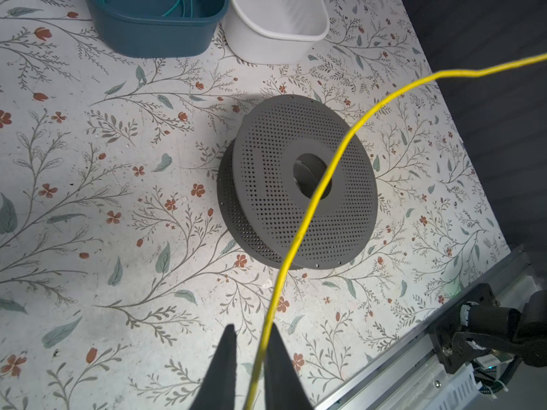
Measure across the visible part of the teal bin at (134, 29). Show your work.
True size ≈ 13.2 cm
Opposite edges: (96, 28), (215, 28)
Size in pixels = 215 - 96 = 119 px
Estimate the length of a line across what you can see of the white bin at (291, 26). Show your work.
True size ≈ 15.3 cm
Opposite edges: (224, 32), (327, 32)
Size in pixels = 327 - 224 = 103 px
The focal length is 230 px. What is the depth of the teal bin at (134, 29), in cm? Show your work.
Depth = focal length · true size / size in pixels = 230 · 13.2 / 119 = 25.5 cm
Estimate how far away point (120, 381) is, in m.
0.212
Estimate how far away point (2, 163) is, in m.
0.217
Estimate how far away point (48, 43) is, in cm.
25.5
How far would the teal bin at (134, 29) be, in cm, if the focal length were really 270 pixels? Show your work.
Depth = focal length · true size / size in pixels = 270 · 13.2 / 119 = 29.9 cm
